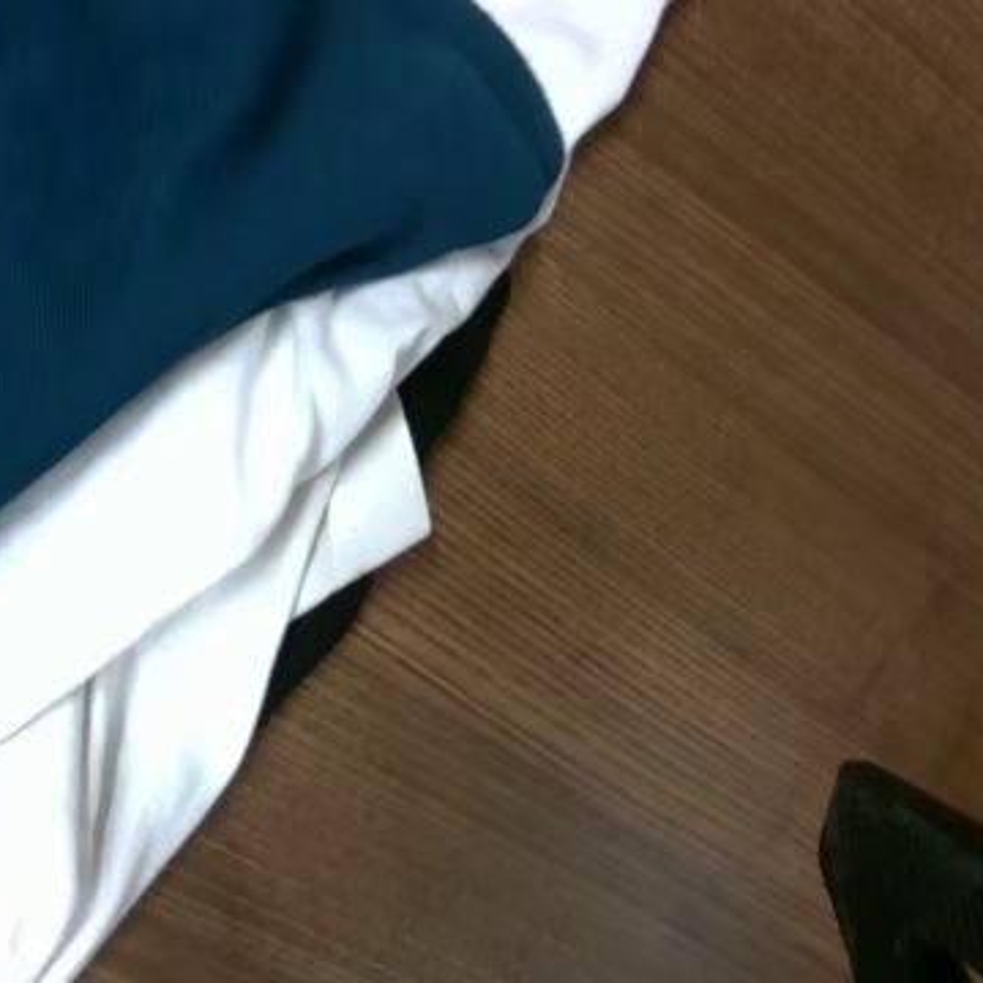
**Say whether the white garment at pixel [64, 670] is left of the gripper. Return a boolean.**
true

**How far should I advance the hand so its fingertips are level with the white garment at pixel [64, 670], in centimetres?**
6

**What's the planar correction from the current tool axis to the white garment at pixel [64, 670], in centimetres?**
left 6 / down 3

